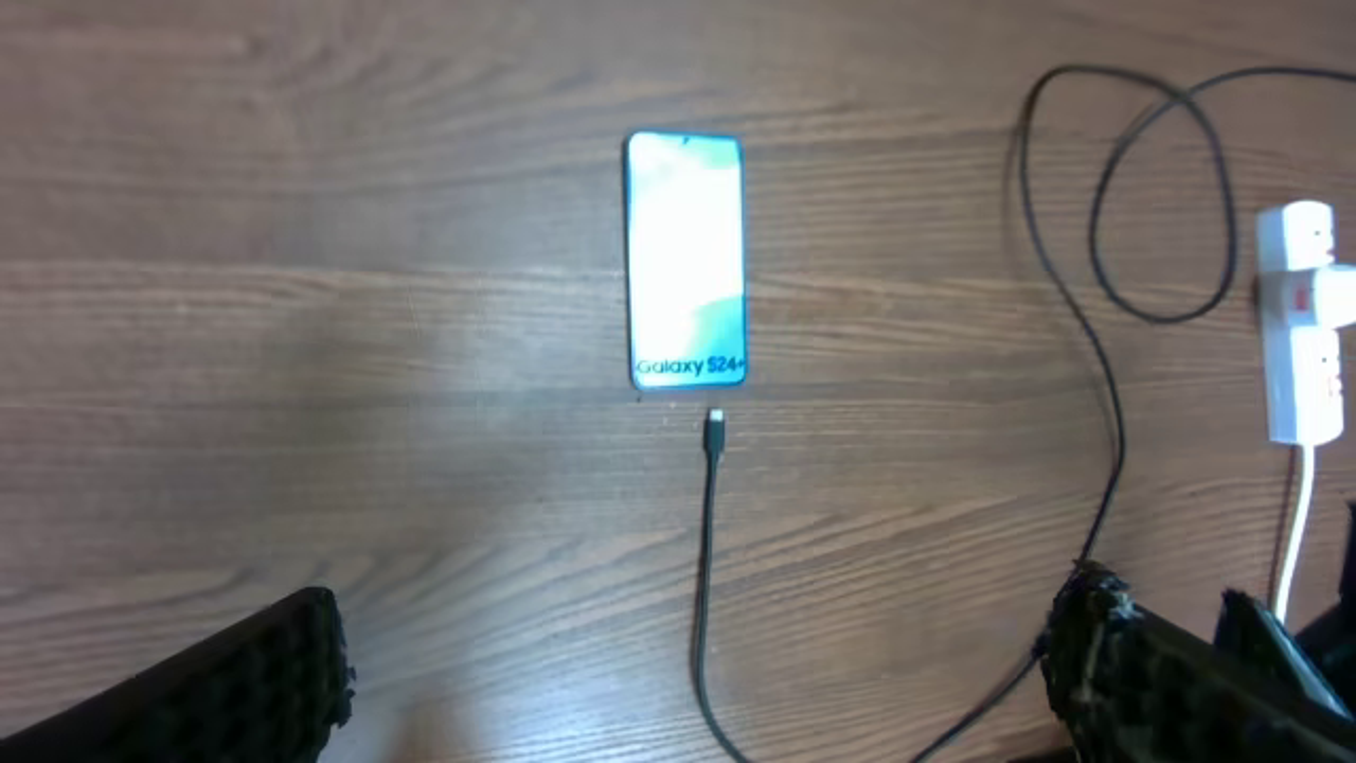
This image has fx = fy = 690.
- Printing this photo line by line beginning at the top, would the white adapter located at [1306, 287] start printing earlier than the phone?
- No.
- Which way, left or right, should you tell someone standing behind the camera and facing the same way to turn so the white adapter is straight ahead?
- Right.
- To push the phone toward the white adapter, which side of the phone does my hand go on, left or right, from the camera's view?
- Left.
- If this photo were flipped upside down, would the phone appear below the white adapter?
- Yes.
